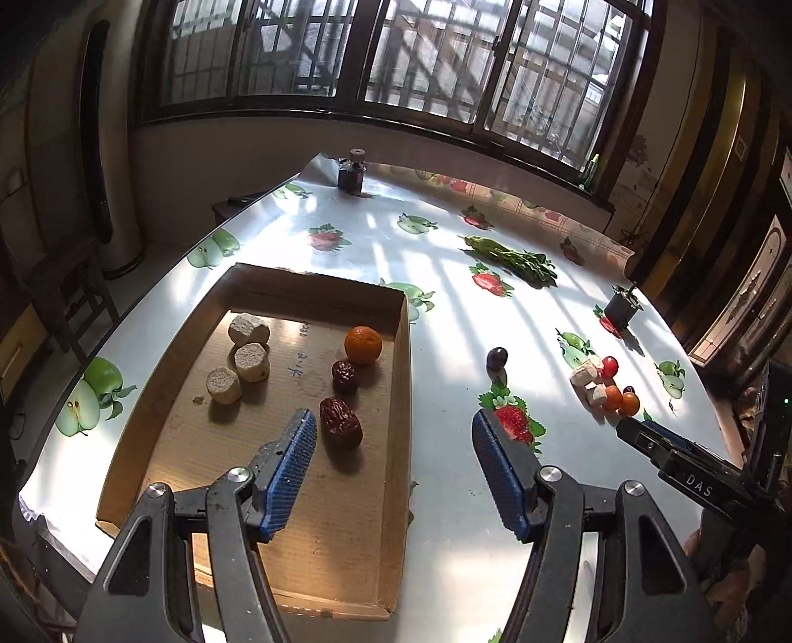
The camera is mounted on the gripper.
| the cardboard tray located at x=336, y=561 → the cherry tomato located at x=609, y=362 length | 40.2 cm |
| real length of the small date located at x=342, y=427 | 4.4 cm |
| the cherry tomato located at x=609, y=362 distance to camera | 34.6 cm |
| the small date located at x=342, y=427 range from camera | 21.1 cm |
